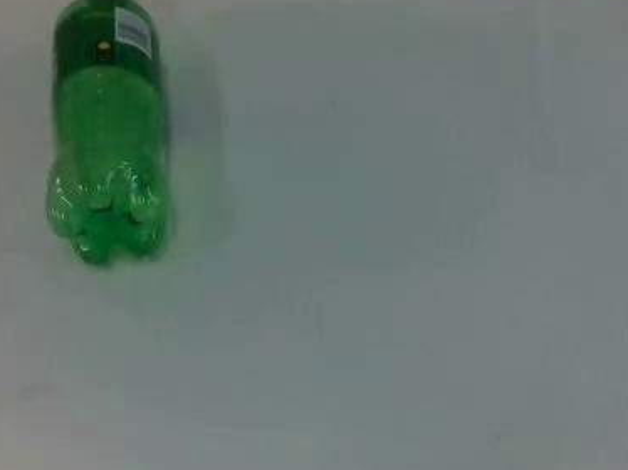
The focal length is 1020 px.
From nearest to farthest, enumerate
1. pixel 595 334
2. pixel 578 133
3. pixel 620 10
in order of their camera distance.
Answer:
pixel 595 334, pixel 578 133, pixel 620 10

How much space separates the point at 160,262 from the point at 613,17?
34.7 centimetres

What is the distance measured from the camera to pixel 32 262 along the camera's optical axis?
0.555 metres

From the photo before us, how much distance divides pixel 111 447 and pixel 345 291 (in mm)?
143

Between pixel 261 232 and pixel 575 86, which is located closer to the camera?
pixel 261 232

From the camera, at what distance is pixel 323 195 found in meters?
0.580

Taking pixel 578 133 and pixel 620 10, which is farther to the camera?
pixel 620 10

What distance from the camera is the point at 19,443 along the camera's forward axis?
0.472 m

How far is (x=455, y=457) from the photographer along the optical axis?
45.3 cm

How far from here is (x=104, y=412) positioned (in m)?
0.482

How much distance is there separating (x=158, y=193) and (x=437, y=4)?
269mm

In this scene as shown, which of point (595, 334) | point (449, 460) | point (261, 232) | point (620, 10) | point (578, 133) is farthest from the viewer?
point (620, 10)

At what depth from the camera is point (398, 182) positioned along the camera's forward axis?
58.5 centimetres

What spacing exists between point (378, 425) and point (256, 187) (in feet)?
0.586

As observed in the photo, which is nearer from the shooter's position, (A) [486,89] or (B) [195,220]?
(B) [195,220]

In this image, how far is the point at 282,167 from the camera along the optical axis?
59.9cm

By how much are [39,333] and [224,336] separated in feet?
0.308

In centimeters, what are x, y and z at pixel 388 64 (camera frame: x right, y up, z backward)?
(4.8, 10.8, -66.3)

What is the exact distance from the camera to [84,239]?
1.747ft

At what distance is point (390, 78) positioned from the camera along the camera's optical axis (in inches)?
25.71

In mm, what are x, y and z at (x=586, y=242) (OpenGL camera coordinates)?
(145, -4, -543)

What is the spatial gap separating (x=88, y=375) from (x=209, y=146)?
175mm

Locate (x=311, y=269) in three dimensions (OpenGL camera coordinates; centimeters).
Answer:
(-0.1, -1.8, -54.0)
